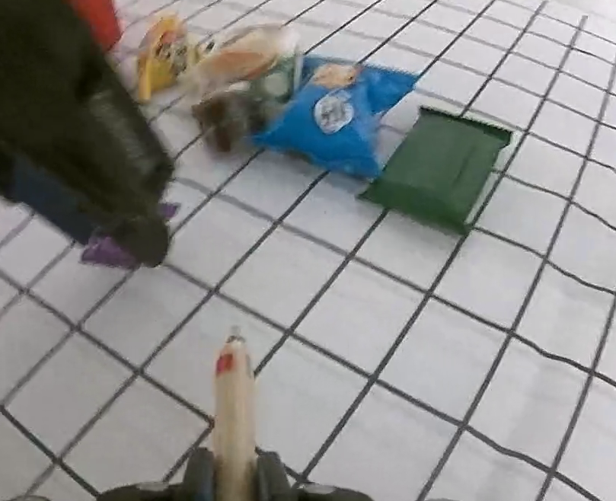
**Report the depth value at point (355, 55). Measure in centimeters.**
36.4

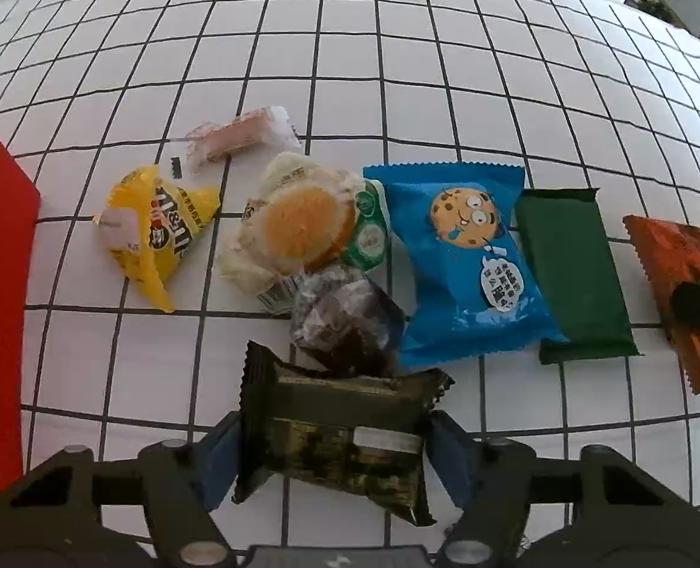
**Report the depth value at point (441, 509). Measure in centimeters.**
15.0

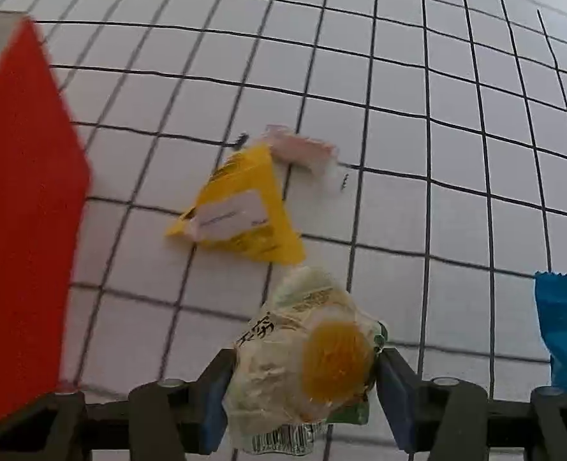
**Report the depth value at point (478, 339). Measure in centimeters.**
21.3

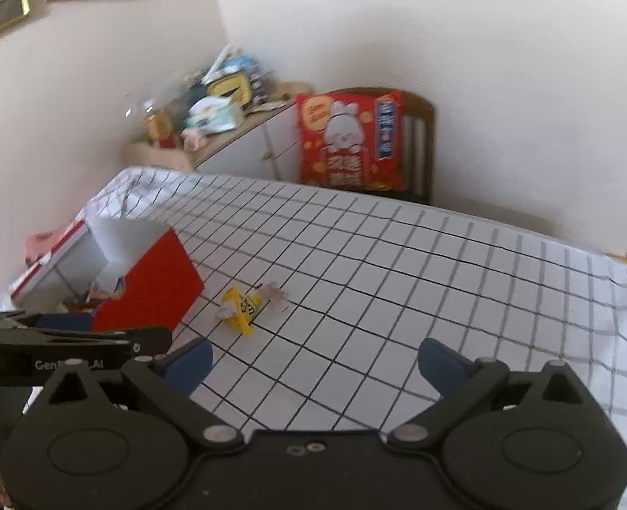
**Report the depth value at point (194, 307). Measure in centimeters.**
40.6

